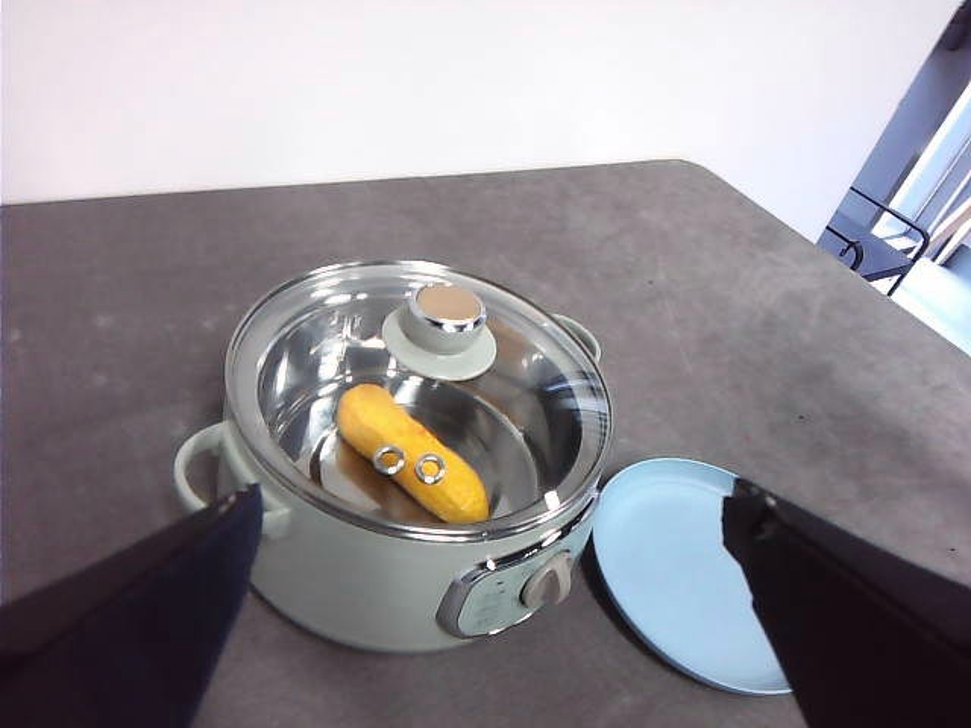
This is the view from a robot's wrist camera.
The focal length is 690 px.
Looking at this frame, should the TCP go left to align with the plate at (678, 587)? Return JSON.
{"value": false}
